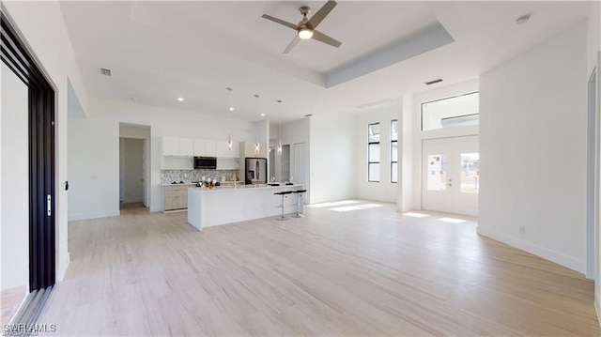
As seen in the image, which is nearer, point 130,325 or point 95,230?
point 130,325

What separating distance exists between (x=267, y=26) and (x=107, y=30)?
2015 mm

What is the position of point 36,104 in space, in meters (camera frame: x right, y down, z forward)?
(-2.81, -0.68, 2.61)

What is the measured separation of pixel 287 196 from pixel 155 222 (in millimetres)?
3391

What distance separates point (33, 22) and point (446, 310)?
430 centimetres

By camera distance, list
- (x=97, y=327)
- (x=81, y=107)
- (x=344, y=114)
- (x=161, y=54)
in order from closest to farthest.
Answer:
(x=97, y=327) → (x=161, y=54) → (x=81, y=107) → (x=344, y=114)

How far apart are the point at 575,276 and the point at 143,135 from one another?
1044 centimetres

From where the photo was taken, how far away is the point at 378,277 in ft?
9.77

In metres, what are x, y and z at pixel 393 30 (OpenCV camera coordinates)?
(1.39, -2.06, 3.67)

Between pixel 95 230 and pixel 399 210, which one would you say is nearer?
pixel 95 230

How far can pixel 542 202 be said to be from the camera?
362 cm

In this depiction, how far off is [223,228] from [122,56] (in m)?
3.57

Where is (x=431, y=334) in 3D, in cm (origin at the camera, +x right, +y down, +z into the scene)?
(104, 132, 195)

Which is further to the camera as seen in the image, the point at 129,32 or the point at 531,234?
the point at 531,234

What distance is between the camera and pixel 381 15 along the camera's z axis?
330 centimetres

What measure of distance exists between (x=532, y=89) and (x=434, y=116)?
12.1 feet

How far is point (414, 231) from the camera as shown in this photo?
5078 millimetres

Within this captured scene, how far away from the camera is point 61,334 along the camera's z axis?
6.47ft

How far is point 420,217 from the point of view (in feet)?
21.3

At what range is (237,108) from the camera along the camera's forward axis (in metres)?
7.38

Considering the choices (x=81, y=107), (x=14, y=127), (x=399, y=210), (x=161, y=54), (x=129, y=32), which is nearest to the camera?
(x=14, y=127)

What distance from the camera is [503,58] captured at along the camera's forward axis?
13.3 feet

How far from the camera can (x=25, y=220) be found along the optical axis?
255cm
